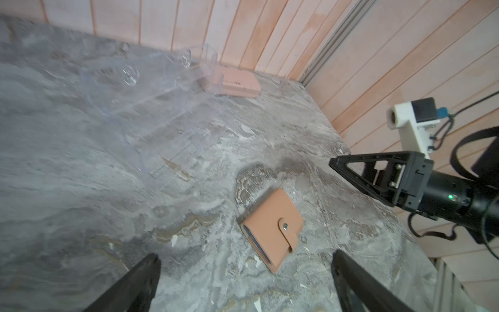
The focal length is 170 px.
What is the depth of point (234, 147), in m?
0.34
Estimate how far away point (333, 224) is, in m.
0.36
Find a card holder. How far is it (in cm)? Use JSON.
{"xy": [273, 226], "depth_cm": 26.5}
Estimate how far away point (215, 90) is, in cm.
37.4
